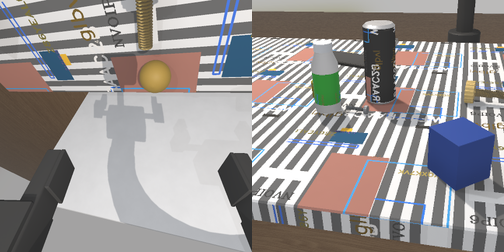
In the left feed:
Q: Can you confirm the jaws are lined up with the ball to within 40 millimetres? Return a boolean.
A: true
Q: How far must I push the gripper forward so the fingertips line up with the bolt? I need it in millimetres. A rough figure will do. Number only.
A: 110
Q: Is the gripper going to be short of the ball even after moving 200 millimetres in the direction it points? Return a boolean.
A: false
Q: Is my end effector aligned on the bolt inside 30 millimetres? Return a boolean.
A: false
